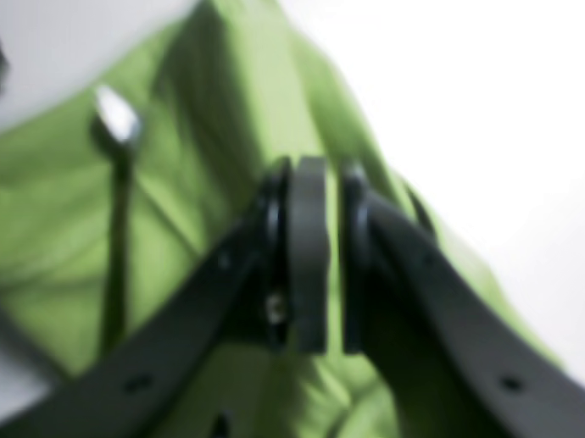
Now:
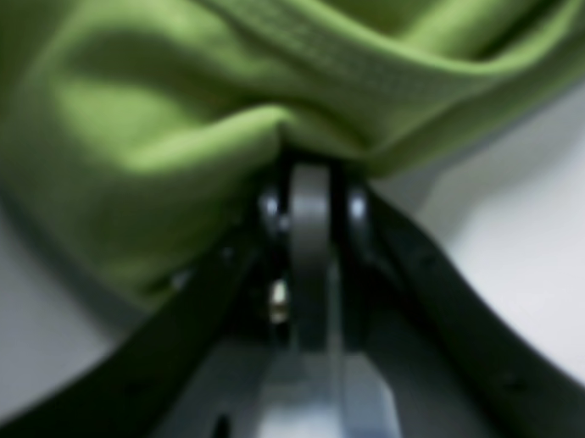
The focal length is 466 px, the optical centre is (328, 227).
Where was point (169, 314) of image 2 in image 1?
on the gripper
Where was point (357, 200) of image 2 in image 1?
on the gripper
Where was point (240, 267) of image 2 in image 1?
on the gripper
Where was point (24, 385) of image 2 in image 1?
out of view
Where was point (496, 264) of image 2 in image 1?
out of view
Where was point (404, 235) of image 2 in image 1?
on the gripper
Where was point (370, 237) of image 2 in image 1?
on the gripper
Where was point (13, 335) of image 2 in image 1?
out of view
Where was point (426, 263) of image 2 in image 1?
on the gripper
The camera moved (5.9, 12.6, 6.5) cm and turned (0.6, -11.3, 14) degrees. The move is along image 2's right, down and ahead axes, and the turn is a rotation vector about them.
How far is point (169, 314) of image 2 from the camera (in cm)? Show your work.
Same point in image 1: it moves with the camera, so can't triangulate
Depth by eye ≈ 7.2 cm
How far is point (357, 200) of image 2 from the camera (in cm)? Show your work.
Same point in image 1: it moves with the camera, so can't triangulate
Depth by eye ≈ 9.4 cm
